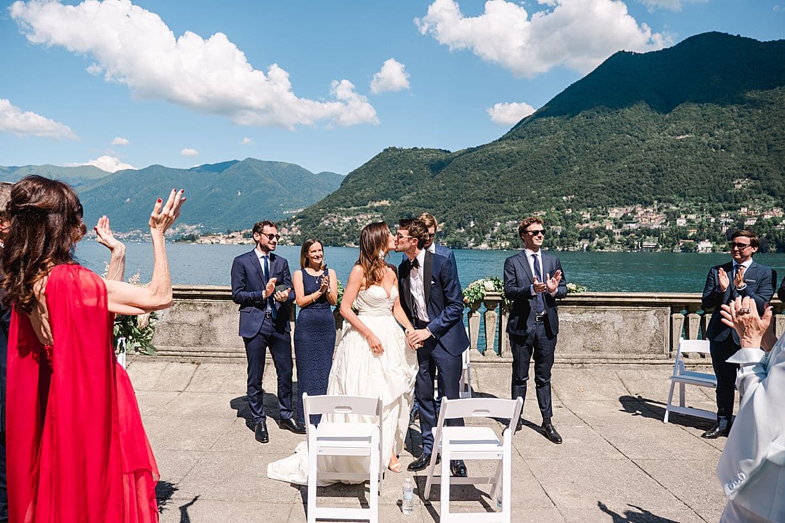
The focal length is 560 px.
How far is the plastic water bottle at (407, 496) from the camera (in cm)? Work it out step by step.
Endpoints: (409, 478), (406, 515)
True size ≈ 26.5 cm
Size in pixels = √((409 - 406)² + (515 - 478)²) = 37 px
Depth = focal length × true size / size in pixels = 560 × 26.5 / 37 = 401.1 cm
